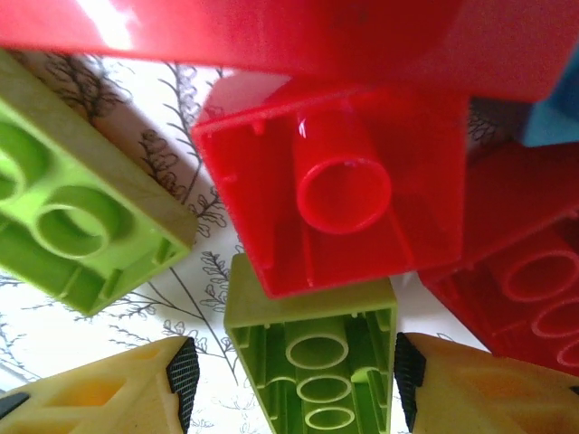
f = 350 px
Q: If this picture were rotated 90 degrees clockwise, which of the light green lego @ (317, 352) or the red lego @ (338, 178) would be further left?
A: The light green lego
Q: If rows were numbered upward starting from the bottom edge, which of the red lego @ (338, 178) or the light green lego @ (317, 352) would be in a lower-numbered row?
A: The light green lego
